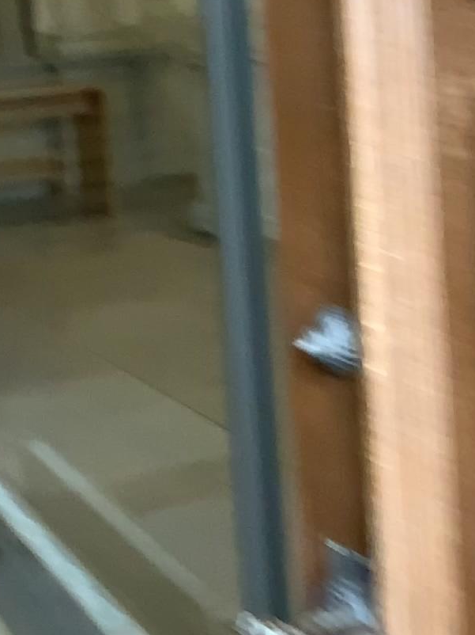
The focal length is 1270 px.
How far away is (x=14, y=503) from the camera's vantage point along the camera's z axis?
3.16 m

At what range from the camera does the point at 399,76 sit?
98cm

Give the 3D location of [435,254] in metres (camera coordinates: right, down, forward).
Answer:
(0.15, -0.05, 1.00)

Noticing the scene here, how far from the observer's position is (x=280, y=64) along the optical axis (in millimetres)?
1099

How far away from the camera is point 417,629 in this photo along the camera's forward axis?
109cm

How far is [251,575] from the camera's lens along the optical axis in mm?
1969

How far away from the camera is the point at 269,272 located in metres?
1.69

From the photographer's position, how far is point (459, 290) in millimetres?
984

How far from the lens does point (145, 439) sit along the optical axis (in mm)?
4818

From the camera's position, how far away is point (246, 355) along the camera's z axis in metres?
1.94
